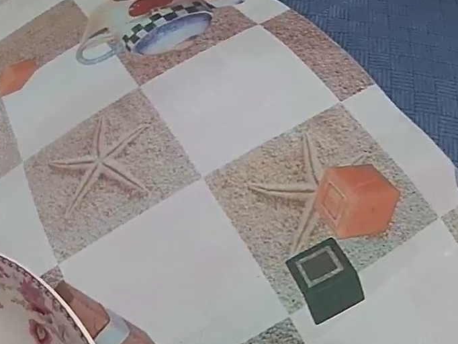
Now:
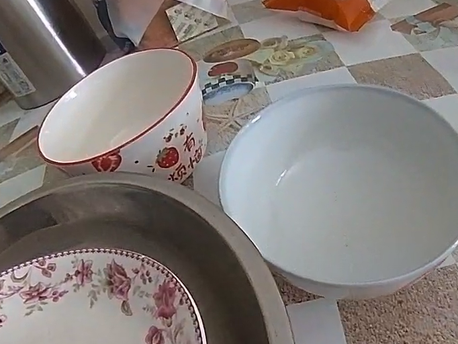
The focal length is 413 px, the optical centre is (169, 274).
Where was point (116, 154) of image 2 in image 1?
out of view
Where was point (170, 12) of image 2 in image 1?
out of view
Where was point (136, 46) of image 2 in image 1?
out of view
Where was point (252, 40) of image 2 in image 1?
out of view
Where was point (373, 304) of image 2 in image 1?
out of view
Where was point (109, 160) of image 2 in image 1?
out of view
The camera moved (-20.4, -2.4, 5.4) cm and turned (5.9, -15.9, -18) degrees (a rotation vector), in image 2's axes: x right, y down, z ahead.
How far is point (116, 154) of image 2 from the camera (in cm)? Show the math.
Match in image 1: out of view, so can't triangulate
Estimated depth ≈ 21.4 cm
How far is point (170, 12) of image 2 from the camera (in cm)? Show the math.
Match in image 1: out of view, so can't triangulate
Estimated depth ≈ 33.8 cm
